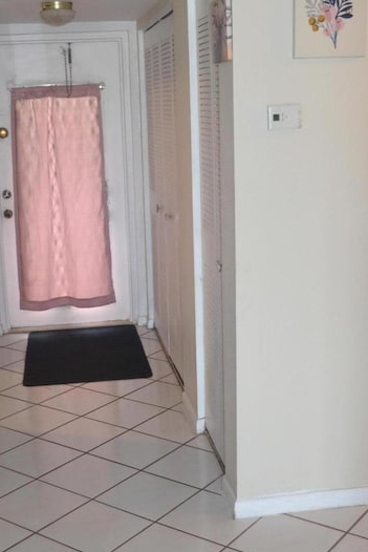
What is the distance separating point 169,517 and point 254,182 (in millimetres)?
1272

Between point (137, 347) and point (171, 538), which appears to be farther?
point (137, 347)

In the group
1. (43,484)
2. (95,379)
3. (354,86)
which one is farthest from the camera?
(95,379)

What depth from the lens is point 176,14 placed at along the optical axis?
3.44m

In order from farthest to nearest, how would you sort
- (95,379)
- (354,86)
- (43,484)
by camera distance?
(95,379)
(43,484)
(354,86)

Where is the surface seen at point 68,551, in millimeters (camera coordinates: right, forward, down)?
(-400, 2725, 954)

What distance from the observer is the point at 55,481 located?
10.6ft

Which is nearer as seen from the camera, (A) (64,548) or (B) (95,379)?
(A) (64,548)

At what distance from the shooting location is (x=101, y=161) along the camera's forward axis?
199 inches

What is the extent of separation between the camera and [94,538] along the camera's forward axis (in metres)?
2.80

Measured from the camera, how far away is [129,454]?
11.3 feet

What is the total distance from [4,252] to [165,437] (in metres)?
2.05

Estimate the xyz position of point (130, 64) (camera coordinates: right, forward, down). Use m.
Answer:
(-0.34, 4.96, -1.33)

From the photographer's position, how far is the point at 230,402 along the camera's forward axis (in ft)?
9.74

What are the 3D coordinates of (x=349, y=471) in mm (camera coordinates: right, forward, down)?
(614, 2966, 726)

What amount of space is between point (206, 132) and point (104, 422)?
1491 millimetres

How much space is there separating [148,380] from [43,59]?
2114mm

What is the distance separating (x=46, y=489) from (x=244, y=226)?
1.36m

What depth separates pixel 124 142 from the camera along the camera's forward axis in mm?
5096

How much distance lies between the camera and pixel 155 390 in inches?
163

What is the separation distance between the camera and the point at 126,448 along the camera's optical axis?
11.5ft

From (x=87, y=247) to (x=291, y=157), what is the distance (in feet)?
8.68

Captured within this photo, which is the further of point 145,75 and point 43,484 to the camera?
point 145,75
